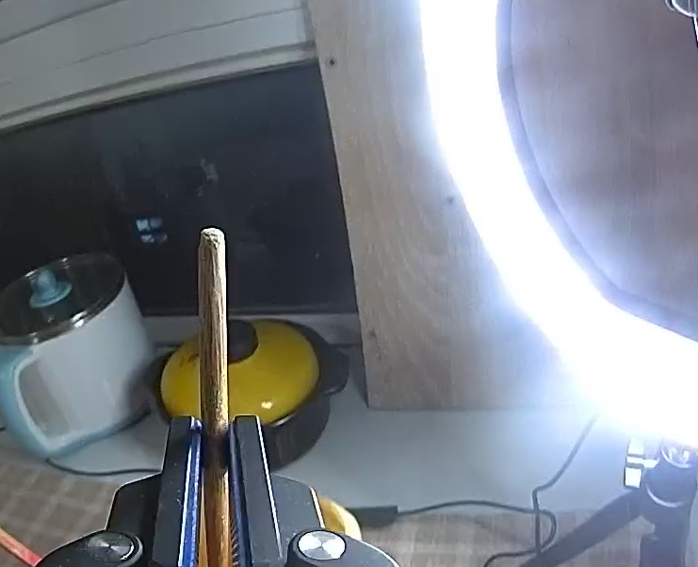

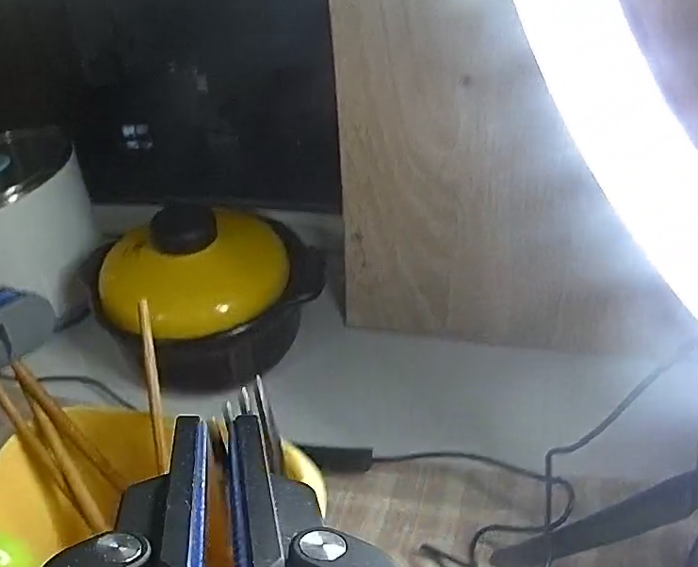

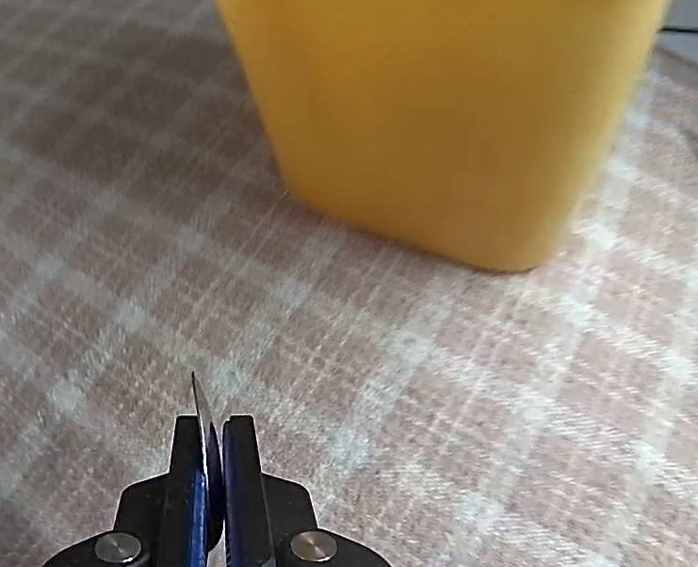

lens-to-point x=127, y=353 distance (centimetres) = 20.2
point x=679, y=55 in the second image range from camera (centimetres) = 12.8
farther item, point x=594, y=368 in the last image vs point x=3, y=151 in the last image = point x=3, y=151 in the last image
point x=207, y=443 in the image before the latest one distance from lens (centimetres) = 11.2
